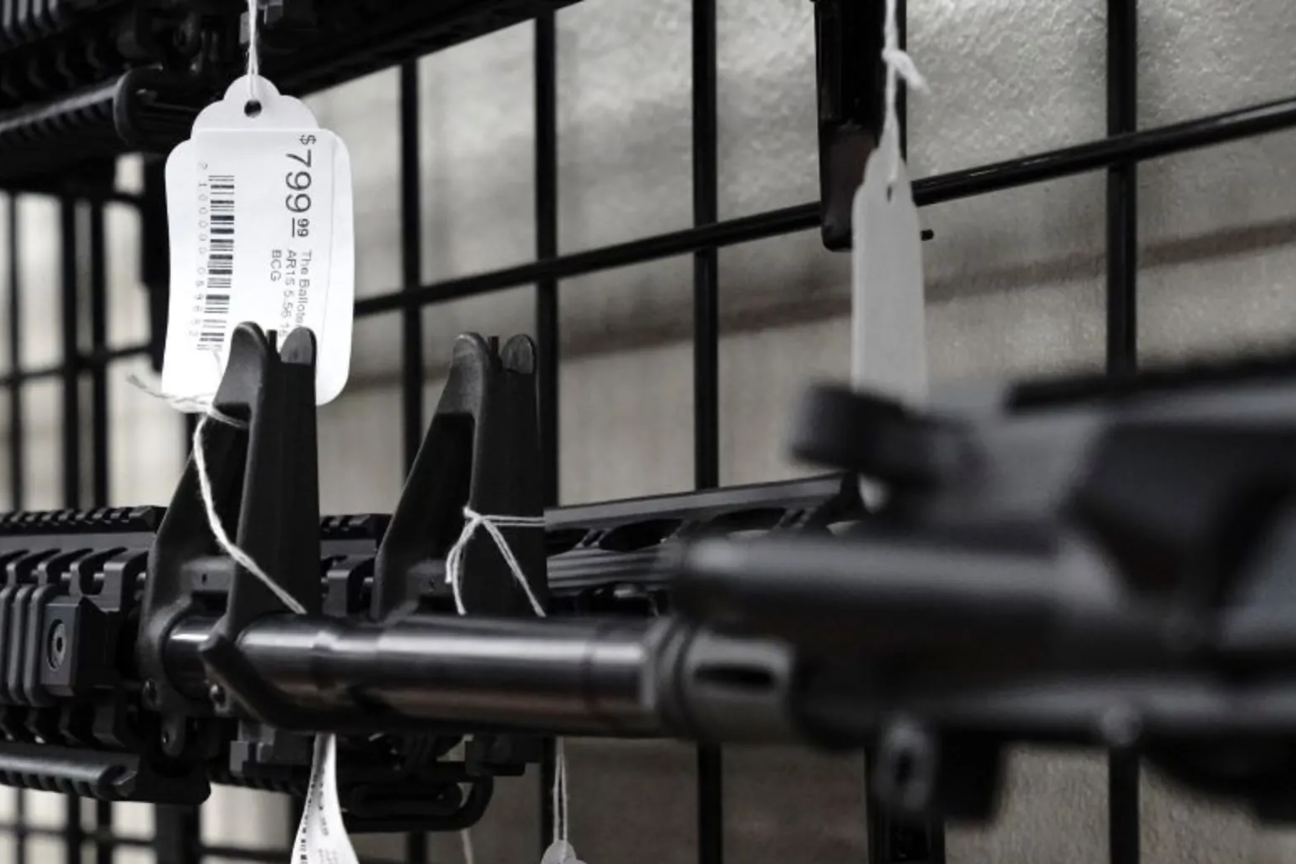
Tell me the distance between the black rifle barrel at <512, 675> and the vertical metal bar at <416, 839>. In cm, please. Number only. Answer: 34.7
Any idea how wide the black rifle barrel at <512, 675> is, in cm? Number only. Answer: 2.1
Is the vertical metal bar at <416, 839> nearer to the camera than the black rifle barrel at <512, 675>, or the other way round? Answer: black rifle barrel
